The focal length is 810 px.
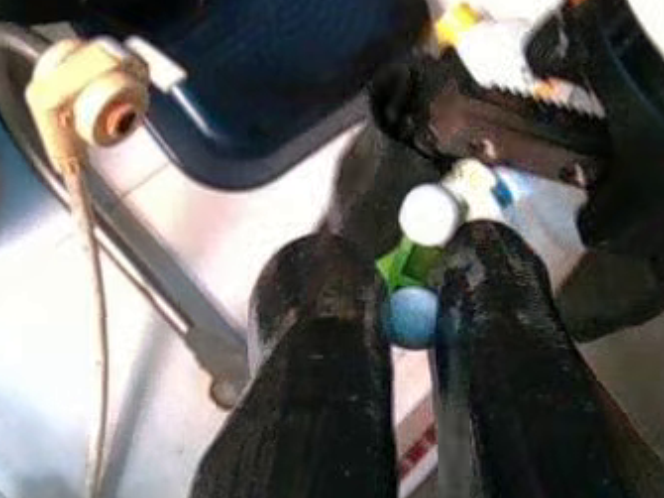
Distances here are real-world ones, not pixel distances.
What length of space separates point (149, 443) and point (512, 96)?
19.26 inches

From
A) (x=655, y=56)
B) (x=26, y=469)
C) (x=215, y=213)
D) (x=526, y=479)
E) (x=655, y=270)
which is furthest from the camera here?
(x=215, y=213)

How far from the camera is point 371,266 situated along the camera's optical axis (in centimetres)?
9.2

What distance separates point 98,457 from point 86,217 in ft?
0.564

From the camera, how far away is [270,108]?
606 mm

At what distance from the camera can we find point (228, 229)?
0.617m

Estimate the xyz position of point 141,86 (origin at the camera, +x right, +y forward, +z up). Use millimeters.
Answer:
(-102, 427, 87)

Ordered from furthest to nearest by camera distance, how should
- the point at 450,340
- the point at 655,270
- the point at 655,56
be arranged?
1. the point at 655,270
2. the point at 655,56
3. the point at 450,340

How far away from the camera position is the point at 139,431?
563 mm

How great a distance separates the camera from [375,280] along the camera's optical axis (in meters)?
0.089

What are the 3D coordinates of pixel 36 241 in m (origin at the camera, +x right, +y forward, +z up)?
(-0.211, 0.574, 0.006)

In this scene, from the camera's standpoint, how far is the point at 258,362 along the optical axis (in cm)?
7.9

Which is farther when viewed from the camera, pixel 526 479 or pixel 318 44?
pixel 318 44

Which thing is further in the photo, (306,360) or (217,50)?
(217,50)

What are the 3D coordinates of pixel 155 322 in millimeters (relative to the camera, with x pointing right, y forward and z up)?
(-127, 582, -53)

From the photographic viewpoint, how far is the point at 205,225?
2.009ft

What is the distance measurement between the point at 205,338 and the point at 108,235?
10.7cm

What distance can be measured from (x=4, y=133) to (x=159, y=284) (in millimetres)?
160

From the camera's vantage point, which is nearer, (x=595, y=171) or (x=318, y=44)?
(x=595, y=171)

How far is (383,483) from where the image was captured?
0.064m

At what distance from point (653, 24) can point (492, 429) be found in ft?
0.239

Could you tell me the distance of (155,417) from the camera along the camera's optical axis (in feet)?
1.865
